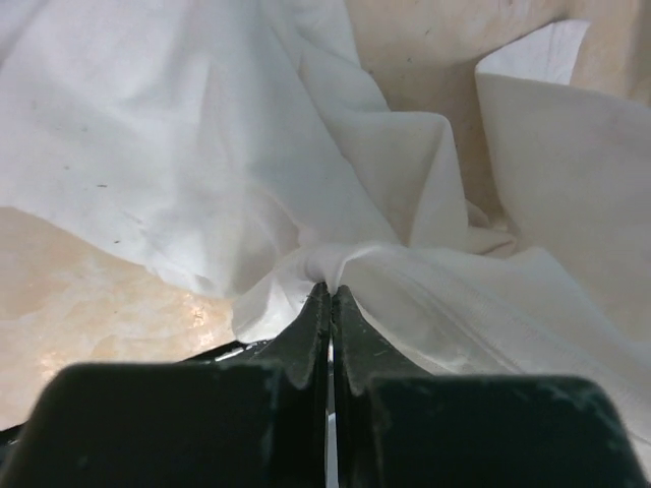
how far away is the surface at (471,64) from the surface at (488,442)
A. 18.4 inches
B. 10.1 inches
B. 10.1 inches
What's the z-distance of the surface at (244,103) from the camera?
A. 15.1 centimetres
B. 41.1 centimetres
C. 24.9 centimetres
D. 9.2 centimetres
A. 15.1 centimetres
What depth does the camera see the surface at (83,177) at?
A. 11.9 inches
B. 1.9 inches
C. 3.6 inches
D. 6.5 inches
D. 6.5 inches
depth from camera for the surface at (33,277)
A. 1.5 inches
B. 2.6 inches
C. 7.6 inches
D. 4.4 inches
C. 7.6 inches
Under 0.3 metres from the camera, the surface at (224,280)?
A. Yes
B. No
A. Yes
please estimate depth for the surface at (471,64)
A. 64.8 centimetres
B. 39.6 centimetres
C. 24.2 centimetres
C. 24.2 centimetres
